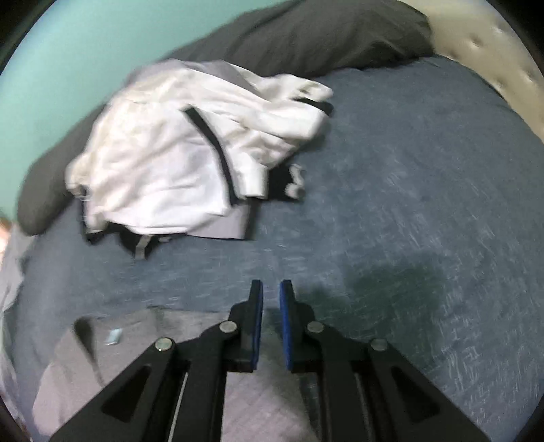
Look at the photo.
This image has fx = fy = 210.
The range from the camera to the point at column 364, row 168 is 22 centimeters.
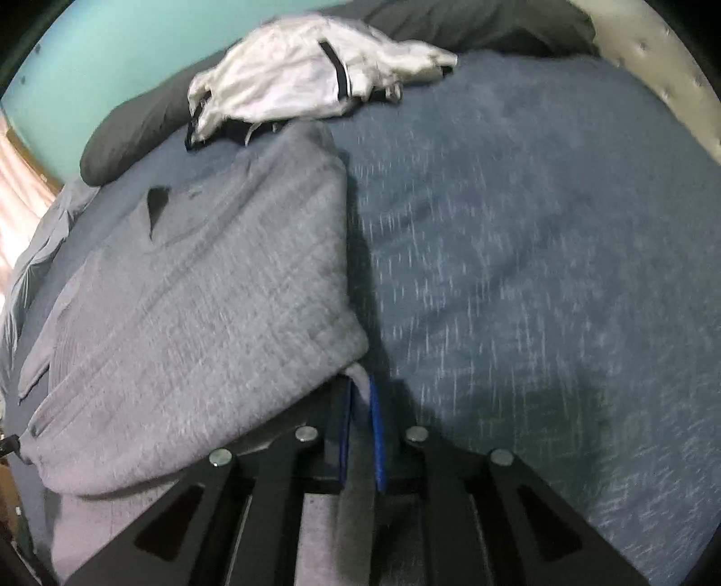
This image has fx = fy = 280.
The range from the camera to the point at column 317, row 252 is 15 centimeters.
